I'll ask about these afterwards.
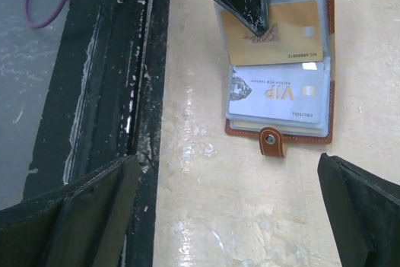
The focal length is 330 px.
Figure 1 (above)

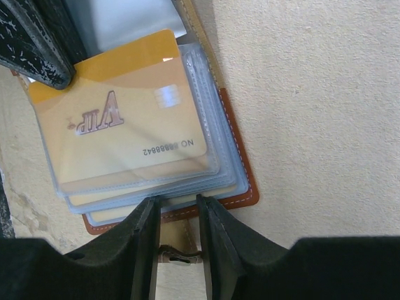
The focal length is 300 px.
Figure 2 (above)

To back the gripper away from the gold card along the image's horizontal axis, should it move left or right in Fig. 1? left
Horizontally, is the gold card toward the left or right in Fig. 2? left
